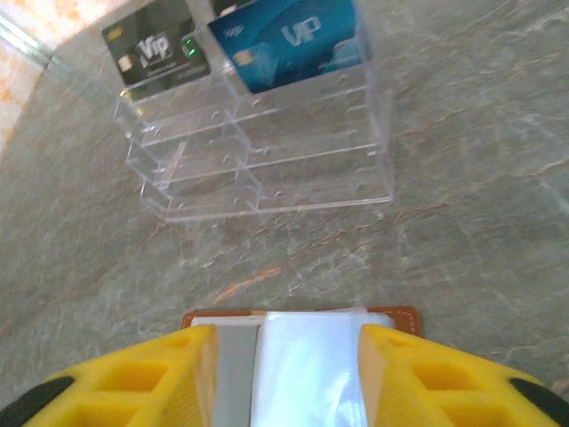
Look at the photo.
| depth at the surface at (14, 18) | 68.5cm |
| depth to the surface at (272, 250) | 23.8cm |
| the surface at (158, 118) depth (from camera) | 27.7cm |
| depth margin the surface at (95, 358) over the surface at (478, 166) | 8.8cm |
| real distance the surface at (14, 18) to the surface at (353, 96) | 78.5cm |
| distance from camera to the surface at (353, 96) | 26.0cm |
